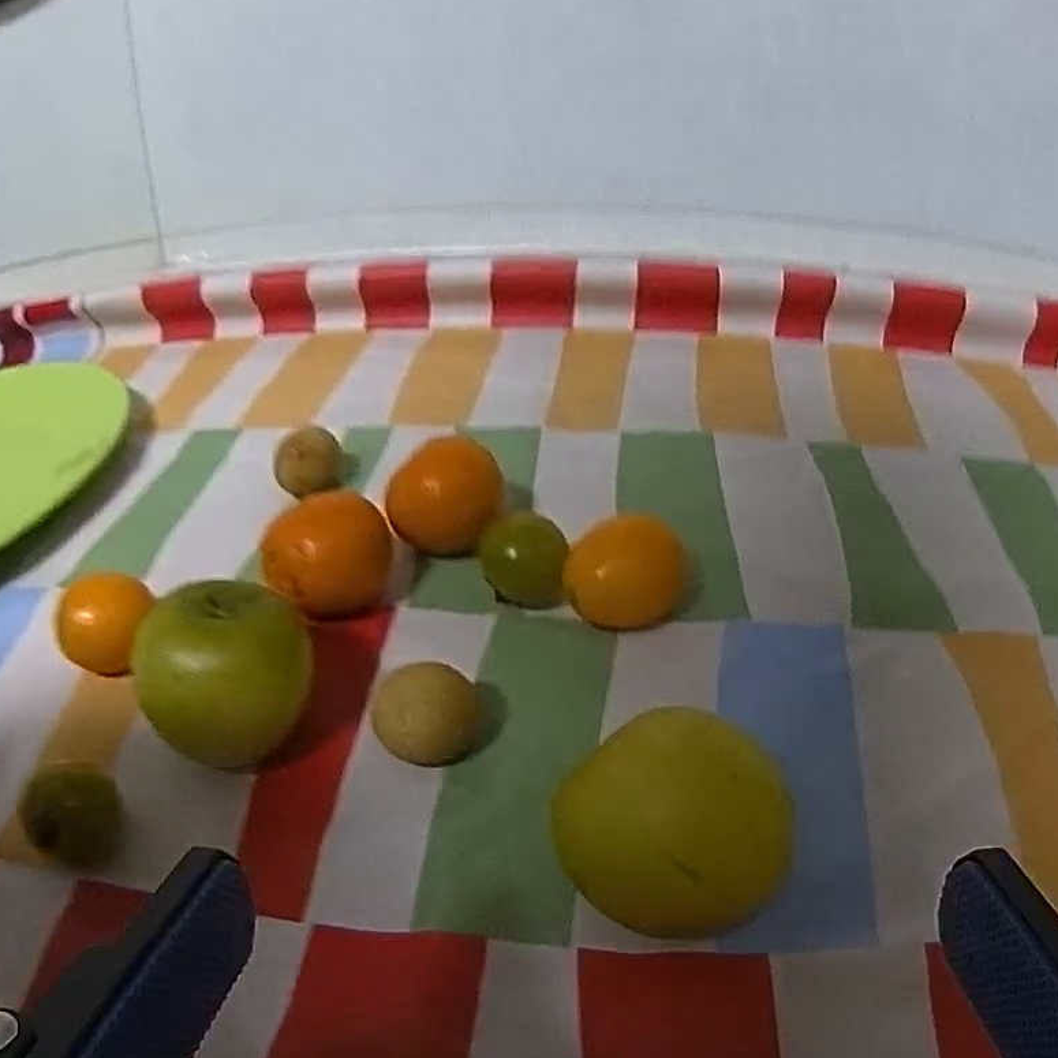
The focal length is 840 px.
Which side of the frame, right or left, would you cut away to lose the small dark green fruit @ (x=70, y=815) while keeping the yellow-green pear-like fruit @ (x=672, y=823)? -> Left.
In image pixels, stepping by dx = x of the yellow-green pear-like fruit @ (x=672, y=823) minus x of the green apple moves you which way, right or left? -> Right.
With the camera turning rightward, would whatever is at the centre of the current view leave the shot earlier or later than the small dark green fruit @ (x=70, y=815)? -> Later.
